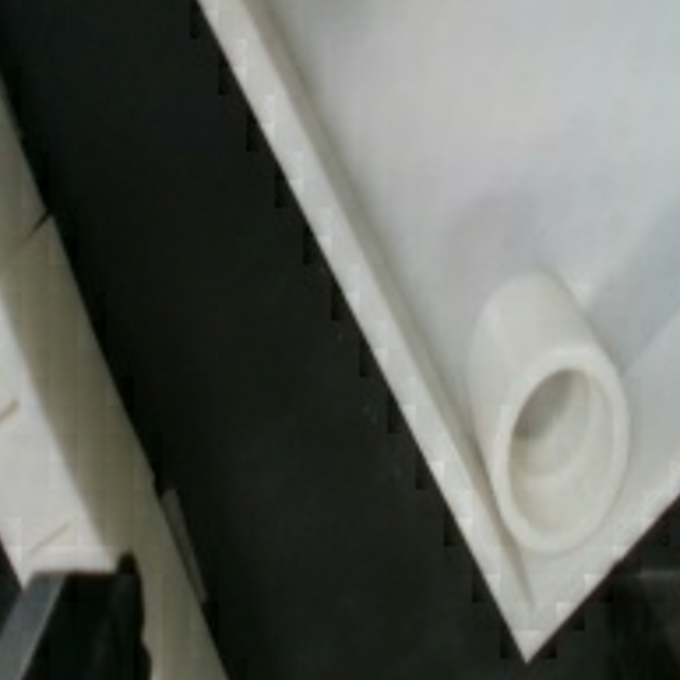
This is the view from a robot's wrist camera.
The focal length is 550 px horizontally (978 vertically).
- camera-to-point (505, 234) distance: 146 millimetres
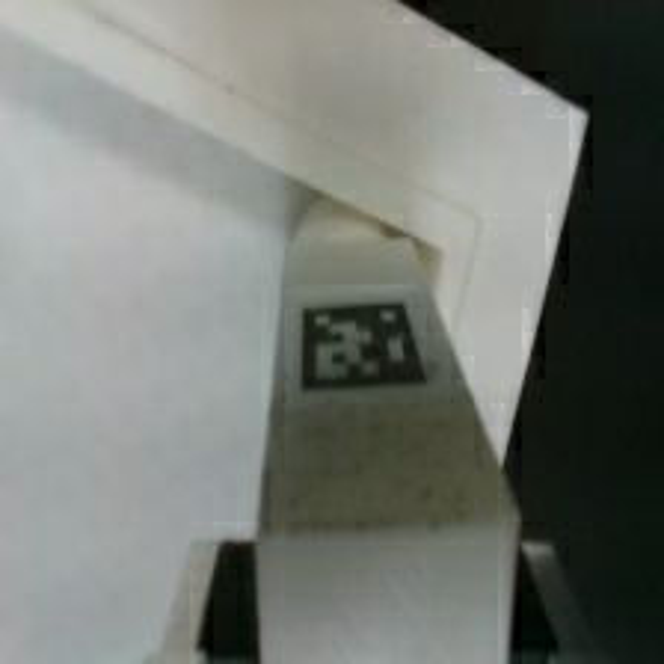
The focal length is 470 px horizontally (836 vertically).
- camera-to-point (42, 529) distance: 151 millimetres
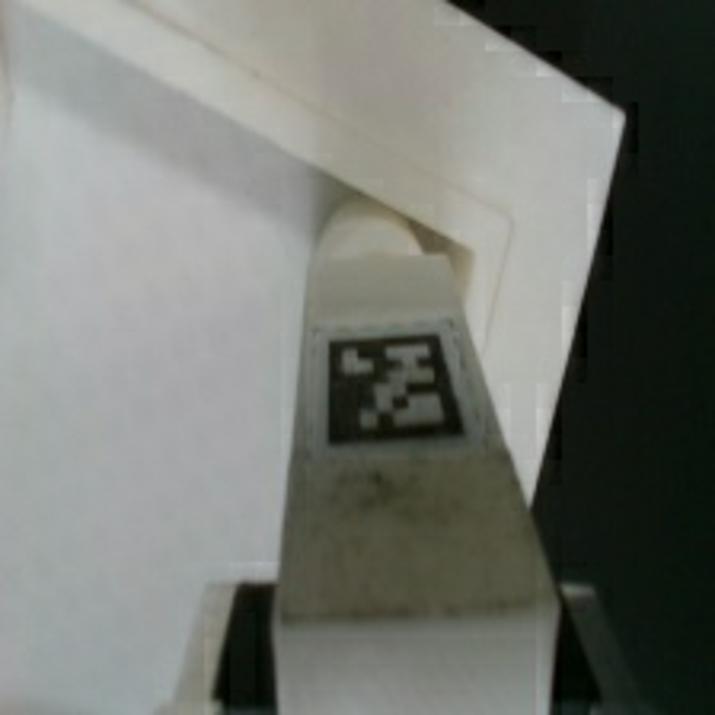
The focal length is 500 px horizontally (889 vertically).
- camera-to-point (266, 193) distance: 139 millimetres
